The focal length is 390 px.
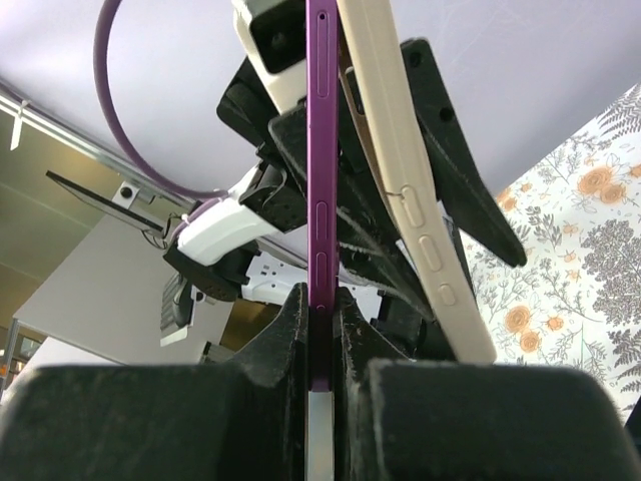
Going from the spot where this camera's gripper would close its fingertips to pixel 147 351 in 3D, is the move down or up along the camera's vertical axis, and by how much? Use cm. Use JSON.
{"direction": "down", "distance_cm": 56.7}

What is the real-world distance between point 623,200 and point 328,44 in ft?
1.768

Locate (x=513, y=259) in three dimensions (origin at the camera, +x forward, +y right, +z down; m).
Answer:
(0.175, 0.085, 0.006)

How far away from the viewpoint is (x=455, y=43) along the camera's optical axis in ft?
1.987

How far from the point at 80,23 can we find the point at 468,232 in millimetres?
727

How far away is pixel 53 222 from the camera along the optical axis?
2882 mm

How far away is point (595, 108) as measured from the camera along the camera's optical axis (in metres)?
0.644

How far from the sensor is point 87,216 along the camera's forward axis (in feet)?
9.207

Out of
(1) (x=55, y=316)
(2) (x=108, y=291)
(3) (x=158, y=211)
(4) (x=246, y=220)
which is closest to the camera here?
(4) (x=246, y=220)

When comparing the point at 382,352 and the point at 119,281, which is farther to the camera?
the point at 119,281

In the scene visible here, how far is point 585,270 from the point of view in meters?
0.484

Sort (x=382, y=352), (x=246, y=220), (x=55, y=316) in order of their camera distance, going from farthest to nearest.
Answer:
(x=55, y=316) → (x=246, y=220) → (x=382, y=352)

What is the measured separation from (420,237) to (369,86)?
4.9 centimetres

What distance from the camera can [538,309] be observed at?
1.690 feet

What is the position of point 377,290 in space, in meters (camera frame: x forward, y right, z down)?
(0.570, 0.076, 0.066)

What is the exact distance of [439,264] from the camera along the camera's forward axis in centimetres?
12.8

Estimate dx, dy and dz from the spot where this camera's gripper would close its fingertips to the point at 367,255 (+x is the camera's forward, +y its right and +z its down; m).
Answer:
(0.076, 0.026, -0.013)

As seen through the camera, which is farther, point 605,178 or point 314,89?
point 605,178

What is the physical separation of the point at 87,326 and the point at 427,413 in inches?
94.18

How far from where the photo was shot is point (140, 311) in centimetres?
221.3

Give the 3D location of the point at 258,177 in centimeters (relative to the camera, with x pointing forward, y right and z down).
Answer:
(37.5, -6.3, -6.4)

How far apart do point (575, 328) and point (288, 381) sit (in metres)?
0.496

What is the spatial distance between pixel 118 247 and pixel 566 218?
2370 mm

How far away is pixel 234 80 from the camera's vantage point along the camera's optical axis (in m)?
0.267

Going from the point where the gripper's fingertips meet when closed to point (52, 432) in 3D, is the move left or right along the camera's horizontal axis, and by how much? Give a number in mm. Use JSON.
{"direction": "left", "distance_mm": 20}

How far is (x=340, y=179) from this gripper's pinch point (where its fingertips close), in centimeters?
7.3

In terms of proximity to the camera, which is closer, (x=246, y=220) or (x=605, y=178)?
(x=246, y=220)
